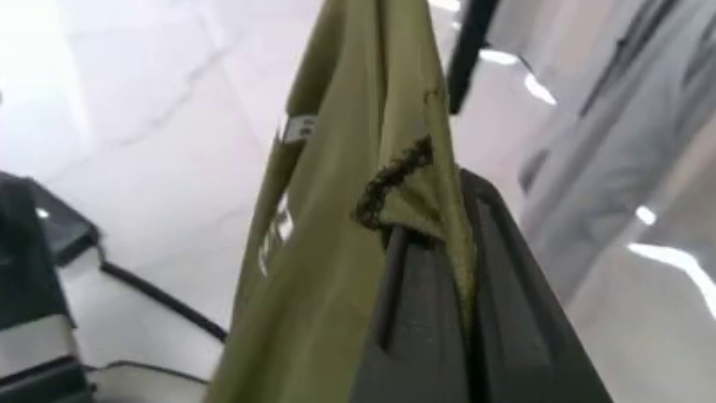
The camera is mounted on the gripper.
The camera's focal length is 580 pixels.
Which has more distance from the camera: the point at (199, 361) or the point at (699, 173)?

The point at (699, 173).

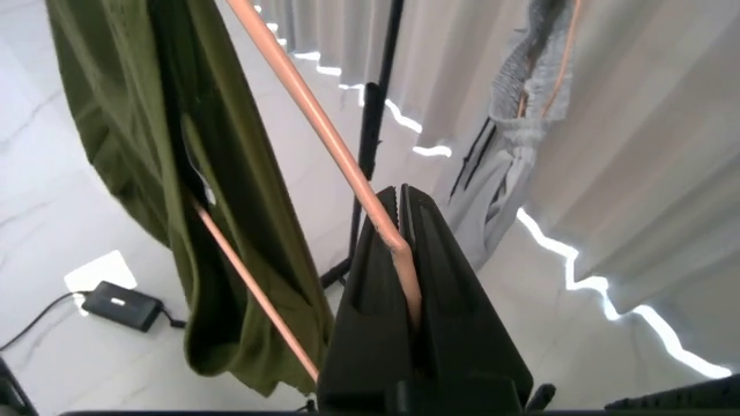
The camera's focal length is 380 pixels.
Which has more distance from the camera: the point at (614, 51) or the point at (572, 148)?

The point at (572, 148).

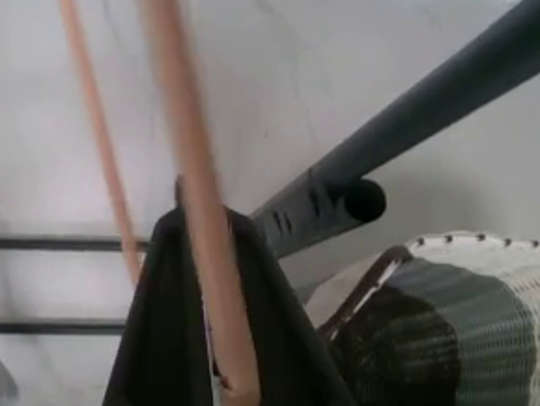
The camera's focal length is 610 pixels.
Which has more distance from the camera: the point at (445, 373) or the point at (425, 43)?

The point at (425, 43).

